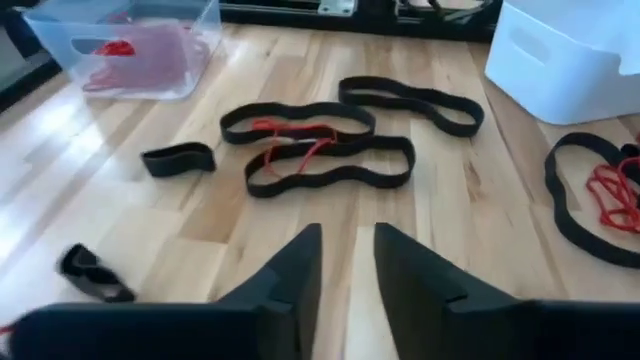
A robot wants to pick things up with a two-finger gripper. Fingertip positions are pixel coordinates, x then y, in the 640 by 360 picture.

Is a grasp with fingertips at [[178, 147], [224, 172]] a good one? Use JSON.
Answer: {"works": true}

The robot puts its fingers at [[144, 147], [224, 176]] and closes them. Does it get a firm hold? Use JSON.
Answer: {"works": false, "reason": "slips"}

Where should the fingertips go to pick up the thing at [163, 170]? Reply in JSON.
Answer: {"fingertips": [[150, 195], [201, 140]]}

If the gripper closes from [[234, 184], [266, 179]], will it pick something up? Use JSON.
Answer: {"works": true}

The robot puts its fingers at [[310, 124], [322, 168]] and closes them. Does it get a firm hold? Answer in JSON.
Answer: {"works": true}

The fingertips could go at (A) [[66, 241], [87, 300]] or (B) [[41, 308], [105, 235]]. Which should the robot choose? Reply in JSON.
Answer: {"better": "B", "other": "finger_hits_object"}

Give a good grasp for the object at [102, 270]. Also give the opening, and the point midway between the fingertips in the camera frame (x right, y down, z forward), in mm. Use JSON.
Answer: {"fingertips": [[64, 311], [128, 259]], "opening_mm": 42, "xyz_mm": [-138, 63, 198]}

